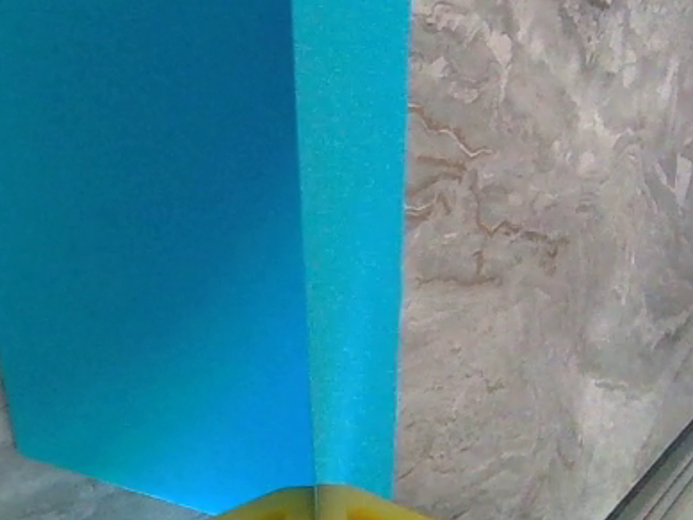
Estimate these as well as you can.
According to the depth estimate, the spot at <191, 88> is 2.7 inches from the camera.
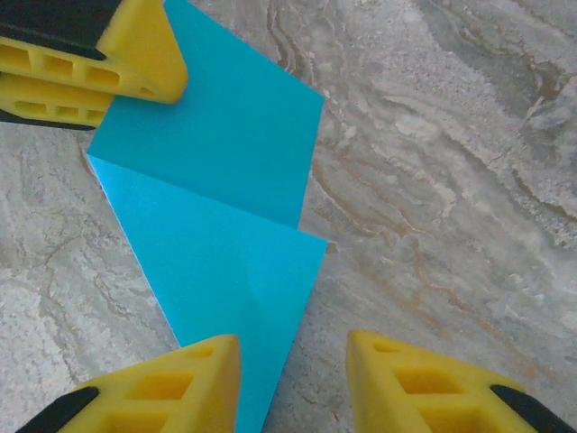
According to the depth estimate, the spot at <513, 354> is 5.8 inches from the camera.
